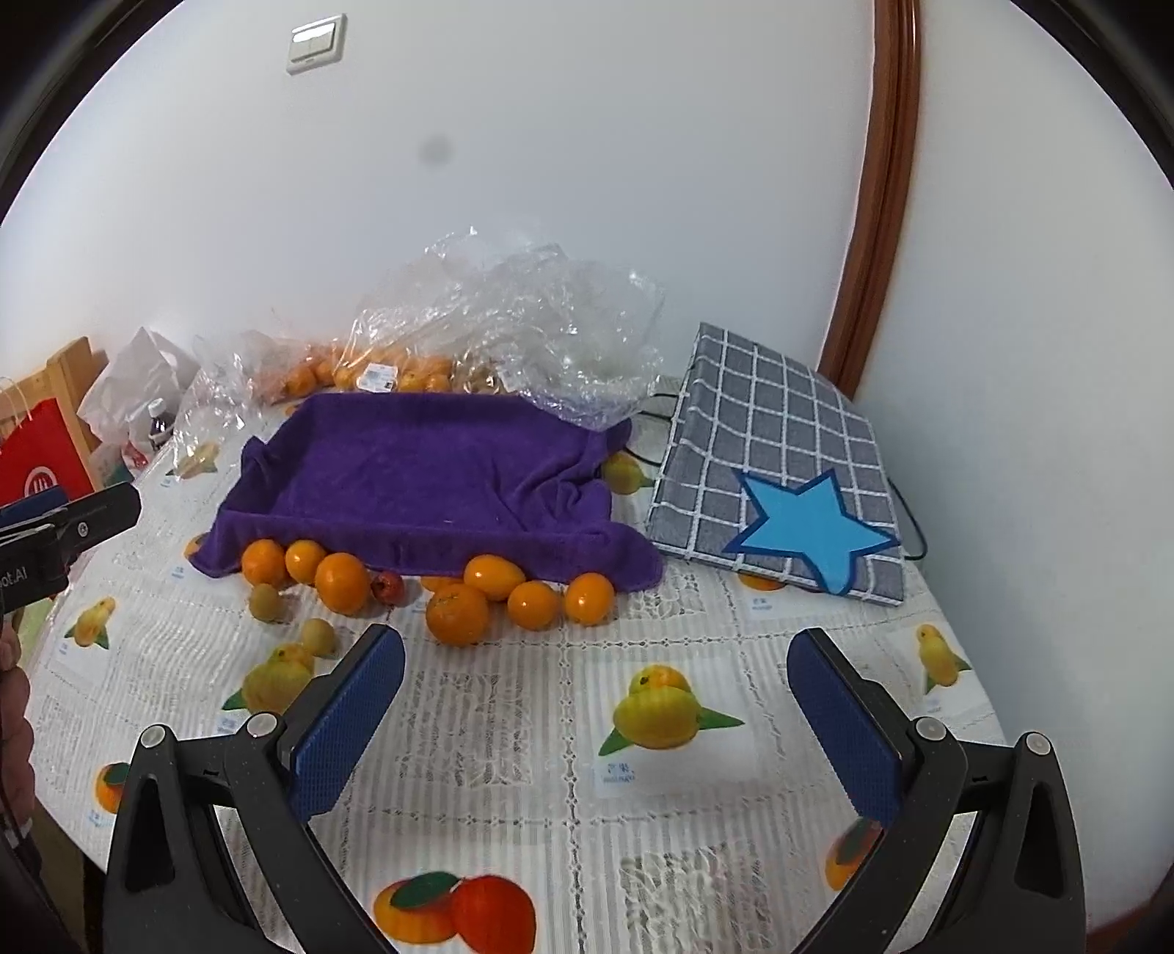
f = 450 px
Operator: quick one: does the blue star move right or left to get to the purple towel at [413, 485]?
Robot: left
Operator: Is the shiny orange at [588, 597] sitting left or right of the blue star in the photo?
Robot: left
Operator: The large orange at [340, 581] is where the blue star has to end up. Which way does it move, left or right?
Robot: left
